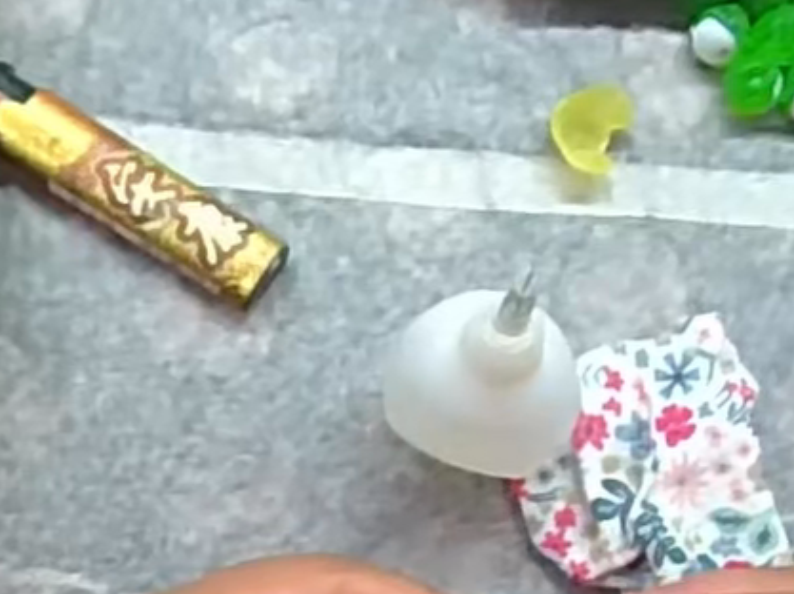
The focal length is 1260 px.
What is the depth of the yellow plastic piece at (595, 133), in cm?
32.5
